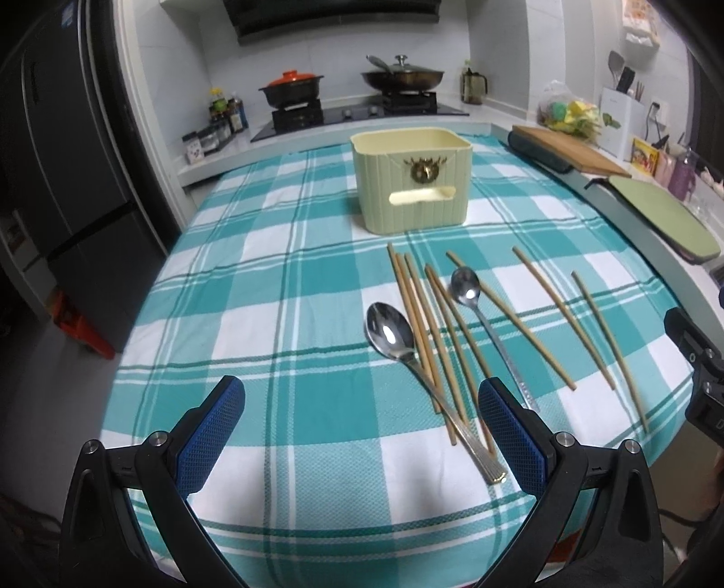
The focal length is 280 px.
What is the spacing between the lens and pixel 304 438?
0.212 meters

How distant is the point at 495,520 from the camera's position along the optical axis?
14.1 cm

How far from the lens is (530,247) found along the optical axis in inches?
13.72

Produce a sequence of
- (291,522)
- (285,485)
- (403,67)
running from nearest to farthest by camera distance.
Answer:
(291,522), (285,485), (403,67)

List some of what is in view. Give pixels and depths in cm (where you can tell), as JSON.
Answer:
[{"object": "pale yellow-green utensil box", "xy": [411, 181], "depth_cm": 33.8}, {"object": "dark fridge", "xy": [59, 181]}, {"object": "smaller long-handled spoon", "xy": [469, 290], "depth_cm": 28.8}, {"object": "big steel spoon", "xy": [389, 330], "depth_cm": 25.8}, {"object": "teal checked tablecloth", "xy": [272, 281], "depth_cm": 35.7}]

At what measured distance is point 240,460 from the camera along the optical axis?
198mm

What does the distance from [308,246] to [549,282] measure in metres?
0.337

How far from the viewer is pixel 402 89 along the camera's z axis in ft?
2.578

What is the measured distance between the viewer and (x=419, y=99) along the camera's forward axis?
837mm

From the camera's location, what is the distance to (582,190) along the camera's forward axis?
41.7cm

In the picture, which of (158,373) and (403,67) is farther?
(403,67)

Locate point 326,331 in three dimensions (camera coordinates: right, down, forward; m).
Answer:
(-0.035, 0.033, 0.290)

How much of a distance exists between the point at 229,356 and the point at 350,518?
207 mm

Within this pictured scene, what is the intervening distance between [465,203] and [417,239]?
3.72 inches

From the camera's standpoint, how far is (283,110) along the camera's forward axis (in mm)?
837

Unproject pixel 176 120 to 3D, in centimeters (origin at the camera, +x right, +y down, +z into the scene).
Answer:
(-62.8, -61.6, 65.4)

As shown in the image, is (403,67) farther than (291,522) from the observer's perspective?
Yes

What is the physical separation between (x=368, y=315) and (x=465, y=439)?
0.147 m
